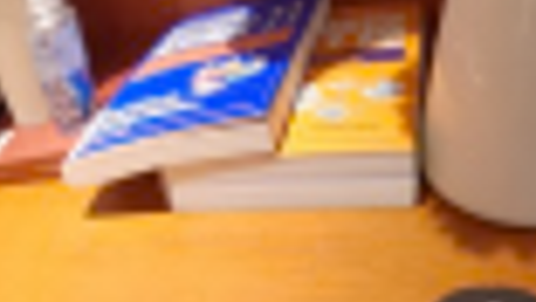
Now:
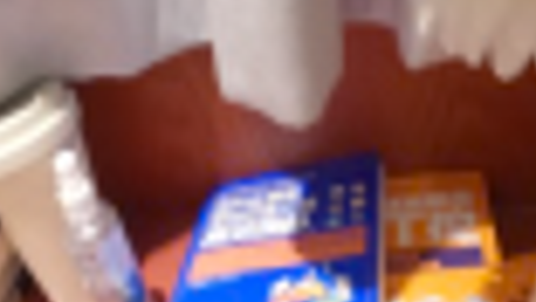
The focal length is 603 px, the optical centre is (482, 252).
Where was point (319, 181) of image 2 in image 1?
[265, 5]
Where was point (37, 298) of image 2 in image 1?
[4, 118]
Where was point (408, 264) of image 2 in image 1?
[331, 60]
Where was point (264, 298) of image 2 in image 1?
[188, 78]
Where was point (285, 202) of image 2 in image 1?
[230, 21]
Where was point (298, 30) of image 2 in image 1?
out of view
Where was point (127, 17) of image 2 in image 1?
out of view
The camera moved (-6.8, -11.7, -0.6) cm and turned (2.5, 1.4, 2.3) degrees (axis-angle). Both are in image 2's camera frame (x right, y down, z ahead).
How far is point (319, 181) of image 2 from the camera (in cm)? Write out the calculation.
Same point in image 1: (265, 5)
Lens distortion: too large to triangulate
Depth by eye ~ 43.6 cm
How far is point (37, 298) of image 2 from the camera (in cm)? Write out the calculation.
Same point in image 1: (4, 118)
Lens distortion: too large to triangulate
Depth by eye ~ 38.2 cm
